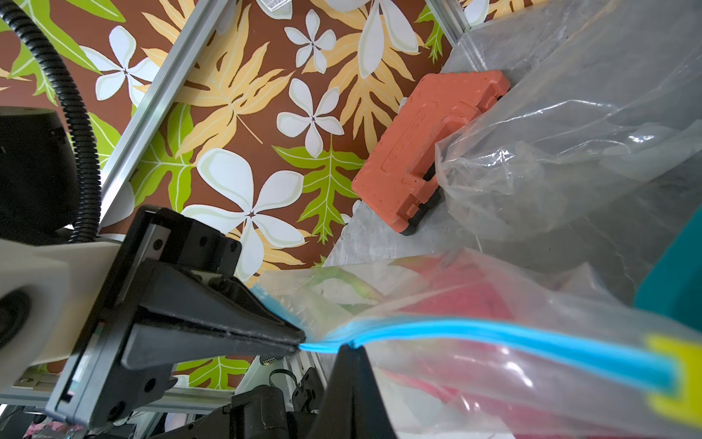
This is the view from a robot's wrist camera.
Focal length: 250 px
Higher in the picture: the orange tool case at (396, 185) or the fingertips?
the orange tool case at (396, 185)
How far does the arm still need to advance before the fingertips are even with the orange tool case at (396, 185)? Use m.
0.338
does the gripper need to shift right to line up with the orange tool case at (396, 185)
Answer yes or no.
yes
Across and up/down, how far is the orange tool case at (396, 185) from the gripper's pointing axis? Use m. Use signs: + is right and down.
0.076, 0.051
